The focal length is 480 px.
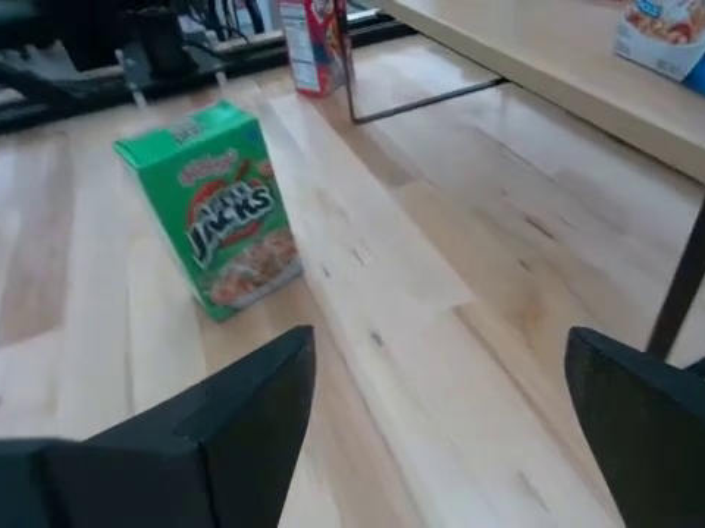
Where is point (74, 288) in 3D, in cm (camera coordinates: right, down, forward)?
(-21.2, 1.9, 38.3)

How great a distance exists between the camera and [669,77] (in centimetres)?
18.7

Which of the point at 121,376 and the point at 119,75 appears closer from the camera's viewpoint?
the point at 121,376

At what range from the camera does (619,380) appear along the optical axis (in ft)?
0.258

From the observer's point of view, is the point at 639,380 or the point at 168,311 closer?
the point at 639,380

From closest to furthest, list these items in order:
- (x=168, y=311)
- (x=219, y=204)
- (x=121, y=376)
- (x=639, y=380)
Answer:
(x=639, y=380), (x=219, y=204), (x=121, y=376), (x=168, y=311)

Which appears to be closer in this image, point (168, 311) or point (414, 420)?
point (414, 420)

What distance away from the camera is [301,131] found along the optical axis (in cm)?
53.4

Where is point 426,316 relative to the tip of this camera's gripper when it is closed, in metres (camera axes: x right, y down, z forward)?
(0.027, 0.015, 0.200)

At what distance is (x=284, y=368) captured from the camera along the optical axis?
8.5 cm

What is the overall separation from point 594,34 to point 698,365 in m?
0.191

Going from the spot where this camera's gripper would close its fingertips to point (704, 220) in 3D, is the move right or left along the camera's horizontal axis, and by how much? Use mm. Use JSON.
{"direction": "right", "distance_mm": 106}

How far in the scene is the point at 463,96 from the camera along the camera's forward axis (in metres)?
0.547

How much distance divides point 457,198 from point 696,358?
0.696ft

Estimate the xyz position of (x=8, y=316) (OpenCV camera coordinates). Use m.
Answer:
(-0.251, 0.038, 0.371)

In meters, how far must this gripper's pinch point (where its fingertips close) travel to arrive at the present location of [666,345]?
0.151

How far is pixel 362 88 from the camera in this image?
1.961 ft

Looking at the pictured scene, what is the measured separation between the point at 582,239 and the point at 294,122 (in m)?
0.350

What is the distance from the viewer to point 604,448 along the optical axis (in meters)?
0.084

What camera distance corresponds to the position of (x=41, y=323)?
35.9 centimetres

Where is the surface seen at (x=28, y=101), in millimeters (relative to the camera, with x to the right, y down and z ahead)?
(-418, -211, 657)

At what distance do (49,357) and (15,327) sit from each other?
4.9 centimetres

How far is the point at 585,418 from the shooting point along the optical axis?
9.1cm

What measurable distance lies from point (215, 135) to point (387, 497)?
208mm

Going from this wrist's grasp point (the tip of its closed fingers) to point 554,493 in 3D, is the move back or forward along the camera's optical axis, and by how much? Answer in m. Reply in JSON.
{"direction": "forward", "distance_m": 0.106}

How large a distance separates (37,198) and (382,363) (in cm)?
41.2

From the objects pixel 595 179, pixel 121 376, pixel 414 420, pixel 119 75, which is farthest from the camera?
pixel 119 75
